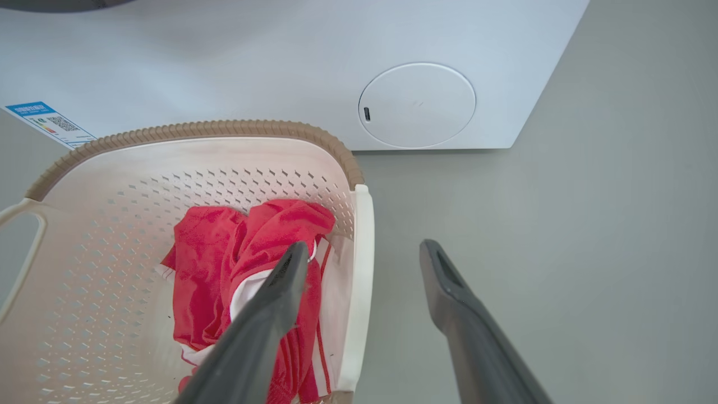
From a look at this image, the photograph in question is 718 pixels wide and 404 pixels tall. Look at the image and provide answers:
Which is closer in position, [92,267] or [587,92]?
[92,267]

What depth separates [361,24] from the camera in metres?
0.238

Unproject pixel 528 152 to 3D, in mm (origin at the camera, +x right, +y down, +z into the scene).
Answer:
(240, -100, 386)

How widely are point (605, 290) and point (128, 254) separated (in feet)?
1.752

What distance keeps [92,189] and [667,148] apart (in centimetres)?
65.9

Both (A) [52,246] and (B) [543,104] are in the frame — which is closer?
(A) [52,246]

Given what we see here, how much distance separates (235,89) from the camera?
299mm

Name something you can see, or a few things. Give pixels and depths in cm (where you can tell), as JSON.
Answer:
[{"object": "round cover", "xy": [416, 105]}, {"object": "white washing machine panel", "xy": [280, 55], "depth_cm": 26.4}]

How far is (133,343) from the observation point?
278 mm

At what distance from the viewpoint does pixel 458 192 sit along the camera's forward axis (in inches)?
14.97

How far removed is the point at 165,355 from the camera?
289 mm

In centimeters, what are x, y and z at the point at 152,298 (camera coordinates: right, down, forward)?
(-23.3, 8.5, 30.6)

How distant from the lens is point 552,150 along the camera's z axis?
0.376 meters

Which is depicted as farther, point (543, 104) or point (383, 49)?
point (543, 104)

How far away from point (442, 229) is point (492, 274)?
8.3cm

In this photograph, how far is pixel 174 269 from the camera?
32.6 cm

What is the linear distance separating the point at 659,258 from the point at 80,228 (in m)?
0.610

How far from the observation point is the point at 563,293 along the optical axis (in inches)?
12.61
